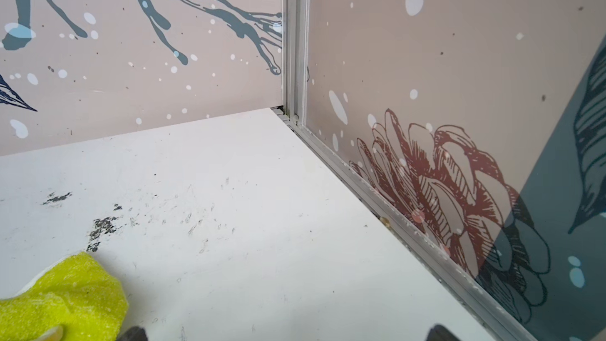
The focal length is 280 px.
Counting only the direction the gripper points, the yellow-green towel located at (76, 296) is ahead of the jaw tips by 6.2 centimeters.
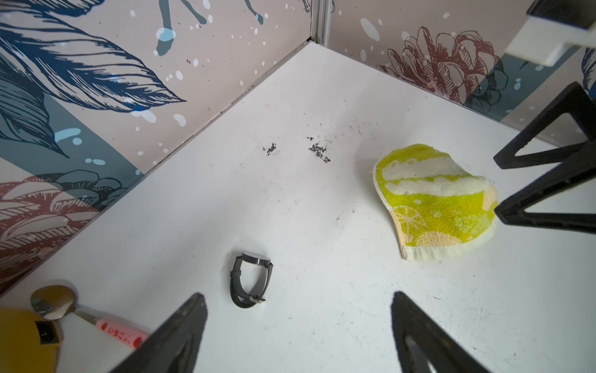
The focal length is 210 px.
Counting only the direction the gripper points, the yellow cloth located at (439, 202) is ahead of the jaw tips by 16.1 centimeters.
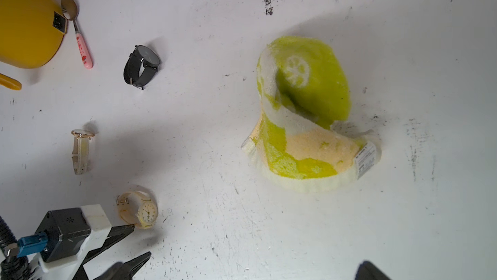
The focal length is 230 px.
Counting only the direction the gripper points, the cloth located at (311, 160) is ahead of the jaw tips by 12.5 centimeters.
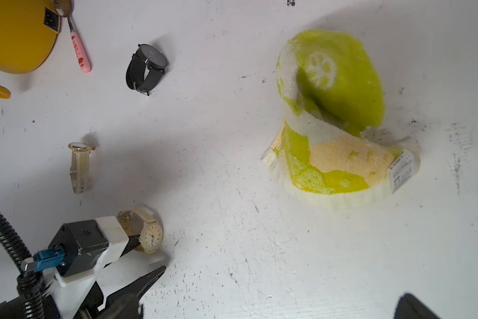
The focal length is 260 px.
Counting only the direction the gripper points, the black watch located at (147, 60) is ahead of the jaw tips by 31.0 centimeters.
